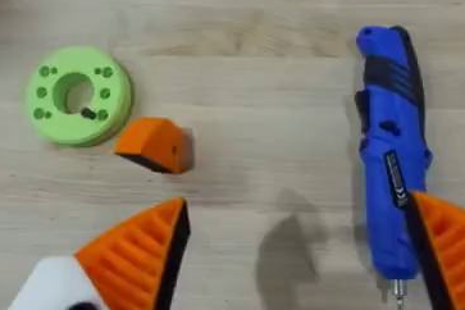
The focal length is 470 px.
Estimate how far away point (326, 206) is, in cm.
39.6
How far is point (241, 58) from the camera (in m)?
0.421
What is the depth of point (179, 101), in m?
0.419
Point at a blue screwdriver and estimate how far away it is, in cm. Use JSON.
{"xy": [393, 150], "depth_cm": 35.6}
